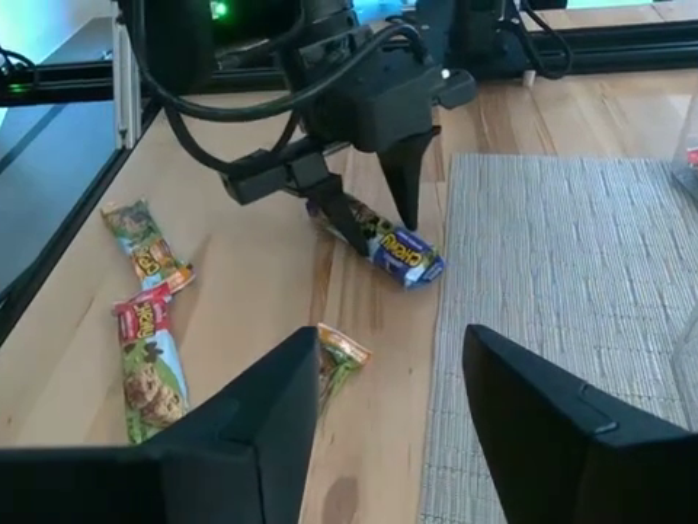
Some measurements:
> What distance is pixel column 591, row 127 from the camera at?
Around 437 millimetres.
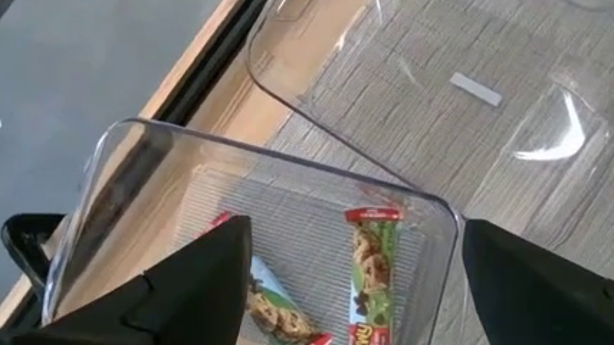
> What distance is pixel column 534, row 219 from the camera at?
Around 333 millimetres.
